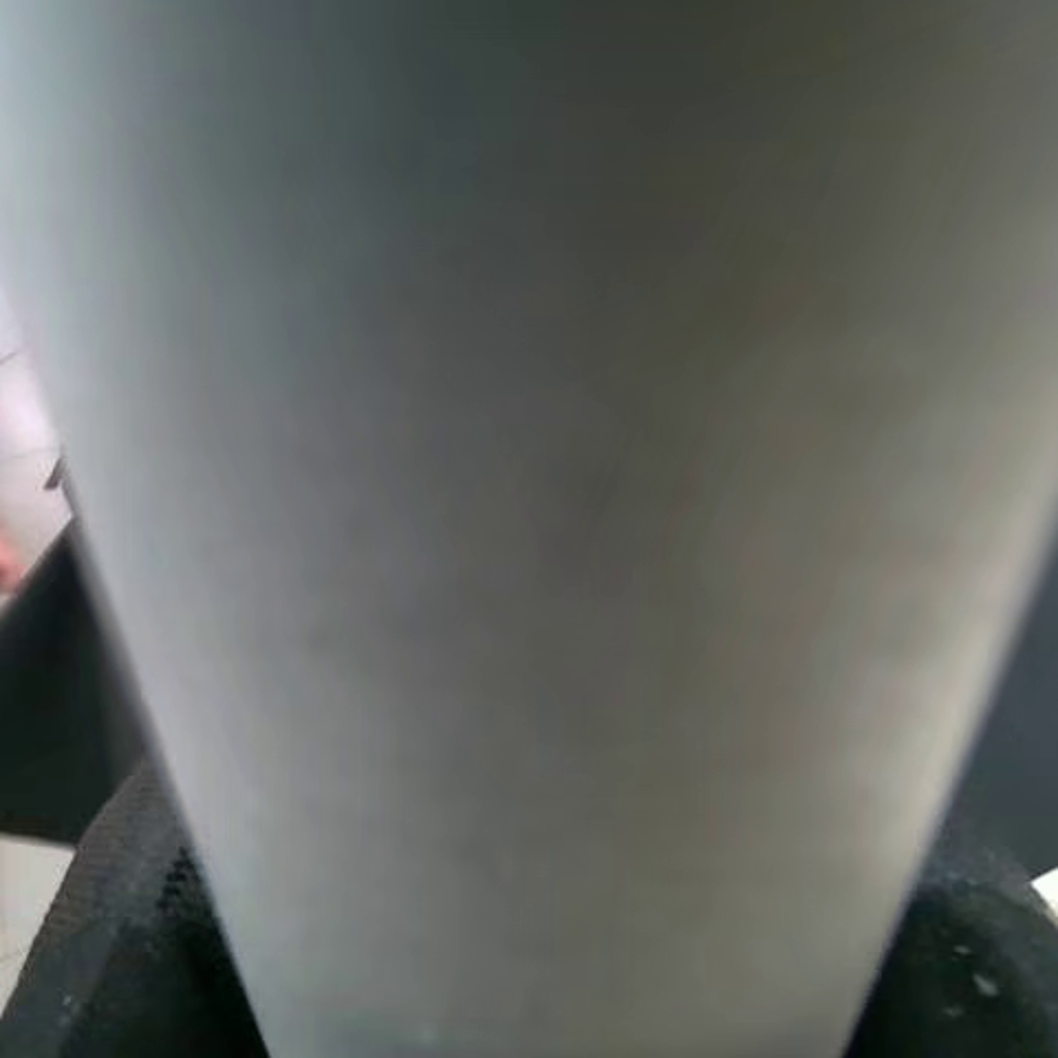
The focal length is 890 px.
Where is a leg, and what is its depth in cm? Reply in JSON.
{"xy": [534, 488], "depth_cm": 4.5}
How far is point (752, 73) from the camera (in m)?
0.036
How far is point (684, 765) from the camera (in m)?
0.052
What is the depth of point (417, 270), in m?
0.041
